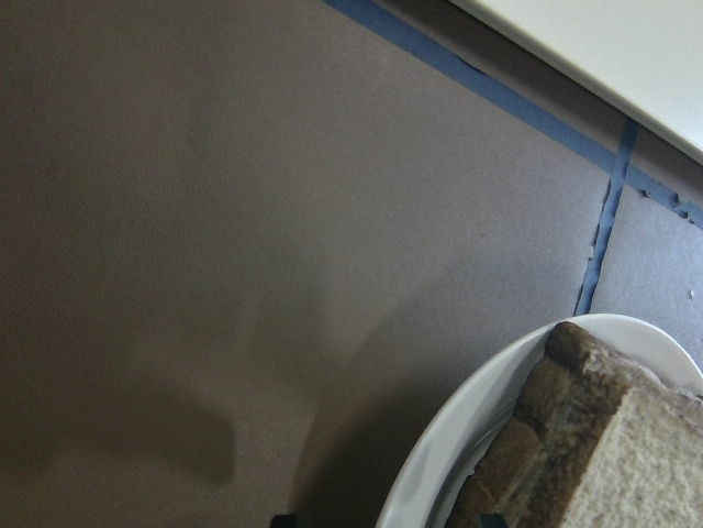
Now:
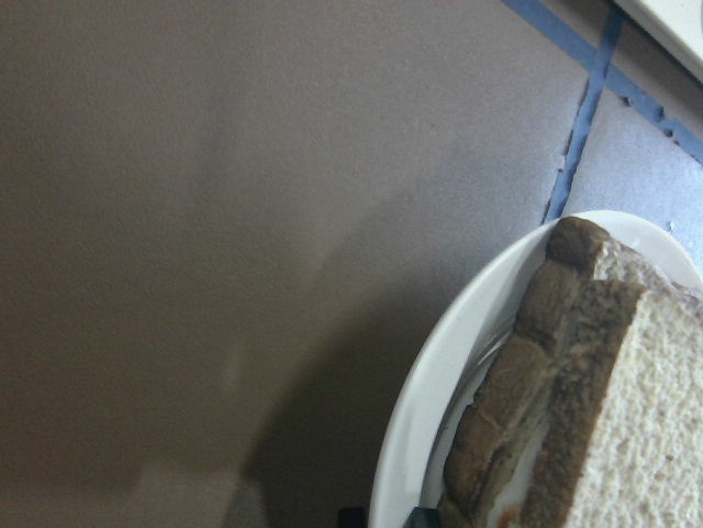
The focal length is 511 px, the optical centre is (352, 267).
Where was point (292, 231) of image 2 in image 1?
[375, 333]
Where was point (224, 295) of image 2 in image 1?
[324, 389]
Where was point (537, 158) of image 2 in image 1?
[570, 251]
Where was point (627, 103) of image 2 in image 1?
[645, 195]
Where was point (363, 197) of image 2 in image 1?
[428, 300]
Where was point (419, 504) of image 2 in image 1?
out of view
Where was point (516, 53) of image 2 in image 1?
[548, 168]
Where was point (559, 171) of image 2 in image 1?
[589, 259]
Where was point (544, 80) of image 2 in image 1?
[572, 186]
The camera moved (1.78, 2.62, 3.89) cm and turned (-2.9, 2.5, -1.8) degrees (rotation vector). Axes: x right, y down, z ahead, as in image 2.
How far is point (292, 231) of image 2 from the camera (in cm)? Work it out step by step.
In image 1: (375, 333)
Lens distortion: small
Without the rotation = (375, 333) rotated by (2.9, -2.5, 1.8) degrees = (351, 307)
Shift in y = 307 - 231 = 76 px
Pixels from centre = 307 - 267 = 40 px
Depth = (focal length * move down - pixels from centre * move ahead) / shift = (511 * 2.62 - 40 * 3.89) / 76 = (1338.82 - 155.6) / 76 = 1183.22 / 76 = 15.6 cm
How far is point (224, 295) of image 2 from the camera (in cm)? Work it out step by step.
In image 1: (324, 389)
Lens distortion: small
Without the rotation = (324, 389) rotated by (2.9, -2.5, 1.8) degrees = (299, 361)
Shift in x = 299 - 224 = 75 px
Pixels from centre = 299 - 352 = -53 px
Depth = (focal length * move right - pixels from centre * move ahead) / shift = (511 * 1.78 - (-53) * 3.89) / 75 = (909.58 - (-206.17)) / 75 = 1115.75 / 75 = 14.9 cm
